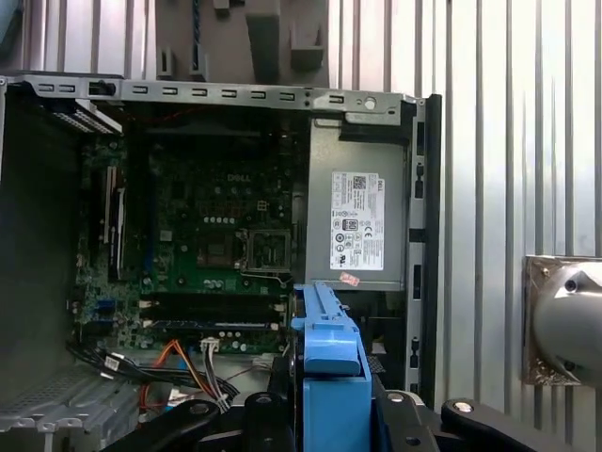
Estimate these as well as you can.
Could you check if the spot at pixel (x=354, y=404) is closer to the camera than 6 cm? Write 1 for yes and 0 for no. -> 0
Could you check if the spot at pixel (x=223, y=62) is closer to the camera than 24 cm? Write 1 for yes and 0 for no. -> 0
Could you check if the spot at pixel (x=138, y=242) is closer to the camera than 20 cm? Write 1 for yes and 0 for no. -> 0
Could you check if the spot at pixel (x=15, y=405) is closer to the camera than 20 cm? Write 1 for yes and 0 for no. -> 0
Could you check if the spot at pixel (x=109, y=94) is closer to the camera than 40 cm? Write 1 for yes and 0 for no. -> 1
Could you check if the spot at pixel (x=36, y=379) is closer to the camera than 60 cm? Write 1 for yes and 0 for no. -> 1
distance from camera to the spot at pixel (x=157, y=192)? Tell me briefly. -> Close to 42.9 cm.
